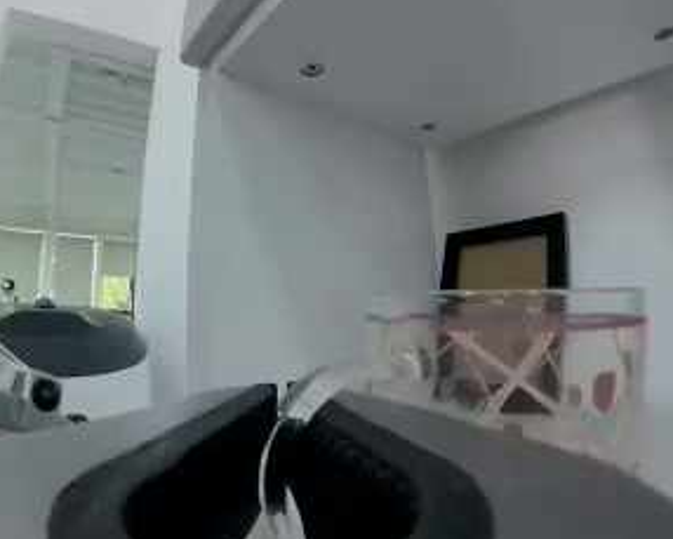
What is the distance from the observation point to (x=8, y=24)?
949 mm

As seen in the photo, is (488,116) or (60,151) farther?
(60,151)

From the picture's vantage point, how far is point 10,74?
1377 millimetres

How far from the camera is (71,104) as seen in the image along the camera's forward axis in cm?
186.4

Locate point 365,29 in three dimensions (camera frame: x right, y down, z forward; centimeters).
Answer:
(1.9, -12.5, 16.2)

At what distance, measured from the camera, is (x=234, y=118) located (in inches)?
7.63

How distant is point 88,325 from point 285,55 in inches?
26.82

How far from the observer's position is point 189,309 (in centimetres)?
18.3

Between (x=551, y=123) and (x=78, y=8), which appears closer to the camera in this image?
(x=551, y=123)

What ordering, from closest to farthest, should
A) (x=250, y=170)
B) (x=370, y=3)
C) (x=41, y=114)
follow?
(x=370, y=3) → (x=250, y=170) → (x=41, y=114)

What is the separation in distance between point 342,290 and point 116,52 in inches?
75.96

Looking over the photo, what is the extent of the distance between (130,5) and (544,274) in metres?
2.039

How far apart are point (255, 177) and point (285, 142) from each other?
36 mm

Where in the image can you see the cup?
(525, 363)

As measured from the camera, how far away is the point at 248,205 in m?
0.201

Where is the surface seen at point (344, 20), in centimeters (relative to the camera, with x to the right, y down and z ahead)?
(0.8, -12.5, 15.4)

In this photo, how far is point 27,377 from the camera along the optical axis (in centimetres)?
14.2

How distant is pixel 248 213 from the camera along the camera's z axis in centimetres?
20.0
